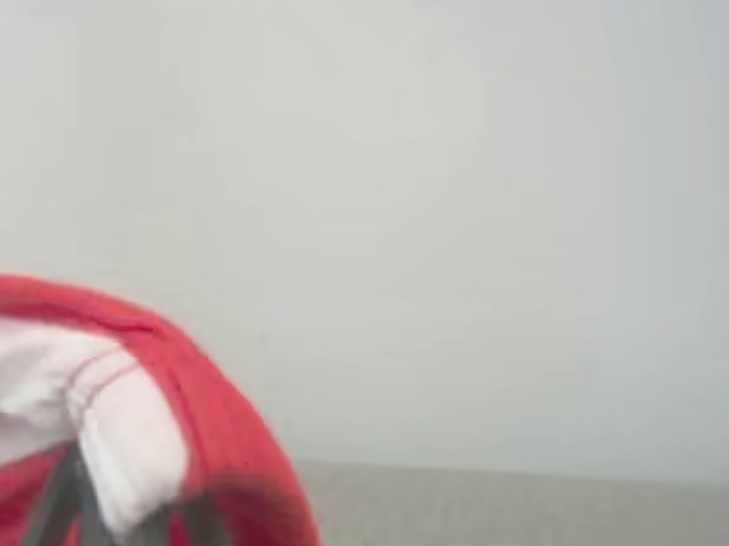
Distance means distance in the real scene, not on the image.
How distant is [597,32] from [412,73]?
0.100m

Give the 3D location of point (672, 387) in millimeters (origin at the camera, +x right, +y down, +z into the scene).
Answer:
(187, 74, 580)

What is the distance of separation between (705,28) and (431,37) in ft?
0.465

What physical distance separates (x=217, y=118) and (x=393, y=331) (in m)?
0.181

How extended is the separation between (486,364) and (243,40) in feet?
0.845

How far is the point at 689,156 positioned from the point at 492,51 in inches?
4.94

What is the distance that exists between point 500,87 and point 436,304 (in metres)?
0.133

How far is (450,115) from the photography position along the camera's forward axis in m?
0.559

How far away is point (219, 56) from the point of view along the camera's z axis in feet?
1.850

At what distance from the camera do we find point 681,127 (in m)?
0.548

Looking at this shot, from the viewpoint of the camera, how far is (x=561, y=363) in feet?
1.918

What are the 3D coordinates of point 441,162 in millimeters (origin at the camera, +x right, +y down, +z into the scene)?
(44, -65, 565)

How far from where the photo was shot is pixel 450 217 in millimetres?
572

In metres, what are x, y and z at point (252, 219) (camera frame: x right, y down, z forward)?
(-0.074, -0.036, 0.585)

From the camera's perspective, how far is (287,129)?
22.42 inches

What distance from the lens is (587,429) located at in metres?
0.592

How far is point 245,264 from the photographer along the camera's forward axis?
59.2cm

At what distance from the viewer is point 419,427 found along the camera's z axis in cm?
60.5
